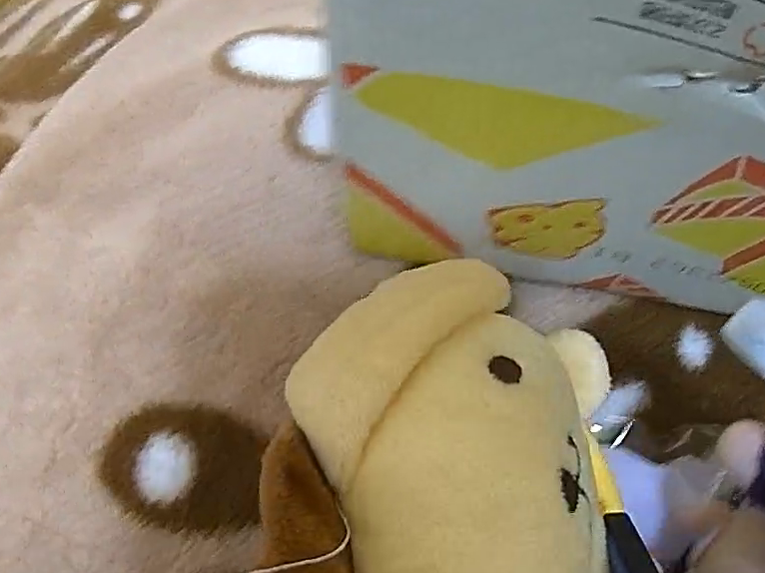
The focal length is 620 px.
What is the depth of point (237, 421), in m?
0.15
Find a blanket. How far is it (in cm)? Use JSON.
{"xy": [28, 374], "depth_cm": 15.2}
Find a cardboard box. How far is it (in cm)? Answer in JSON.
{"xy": [644, 37], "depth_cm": 8.7}
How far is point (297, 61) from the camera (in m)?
0.20
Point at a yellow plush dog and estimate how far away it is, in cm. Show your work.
Location: (433, 487)
Edge pixels: (267, 548), (604, 535)
Size in pixels = sqrt((604 - 267)**2 + (548 - 535)**2) = 337 px
Real size ~ 5.6 cm
Depth = focal length * real size / size in pixels = 620 * 5.6 / 337 = 10.3 cm
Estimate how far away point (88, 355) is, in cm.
15.4
